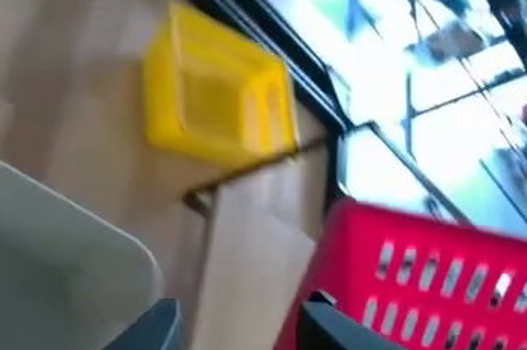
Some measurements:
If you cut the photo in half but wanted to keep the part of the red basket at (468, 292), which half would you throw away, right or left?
Left

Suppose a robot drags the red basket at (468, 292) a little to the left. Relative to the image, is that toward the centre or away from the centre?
Toward the centre

